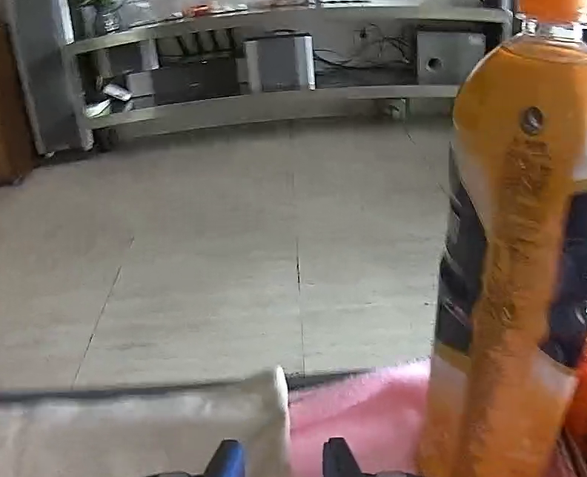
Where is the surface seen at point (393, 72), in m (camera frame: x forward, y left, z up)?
(2.032, -0.377, 0.646)

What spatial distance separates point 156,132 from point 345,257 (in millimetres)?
1215

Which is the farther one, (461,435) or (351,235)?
(351,235)

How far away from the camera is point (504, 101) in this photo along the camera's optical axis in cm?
18.9

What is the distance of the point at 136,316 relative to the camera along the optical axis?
1.122 m

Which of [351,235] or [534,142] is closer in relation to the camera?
[534,142]

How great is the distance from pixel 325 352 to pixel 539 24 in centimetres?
84.9

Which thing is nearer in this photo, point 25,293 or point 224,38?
point 25,293

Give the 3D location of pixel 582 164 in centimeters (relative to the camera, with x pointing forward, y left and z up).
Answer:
(17.6, -10.2, 2.9)

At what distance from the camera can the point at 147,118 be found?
6.480ft

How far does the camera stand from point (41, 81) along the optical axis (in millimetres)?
1888

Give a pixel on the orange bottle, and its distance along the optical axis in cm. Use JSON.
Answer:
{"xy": [521, 253], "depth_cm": 20.4}

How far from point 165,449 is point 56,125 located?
194.5cm

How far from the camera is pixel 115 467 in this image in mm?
319

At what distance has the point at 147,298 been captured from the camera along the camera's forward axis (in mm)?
1180

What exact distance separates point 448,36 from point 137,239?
4.304 feet

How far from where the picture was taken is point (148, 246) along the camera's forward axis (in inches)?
54.69

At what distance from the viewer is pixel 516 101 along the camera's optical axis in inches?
7.28
